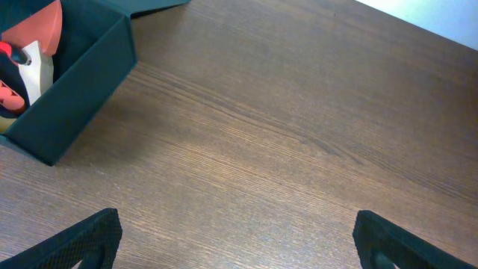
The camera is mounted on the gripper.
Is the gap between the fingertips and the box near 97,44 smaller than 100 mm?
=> no
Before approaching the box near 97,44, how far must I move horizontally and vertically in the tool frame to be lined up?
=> left: 152 mm and up: 51 mm
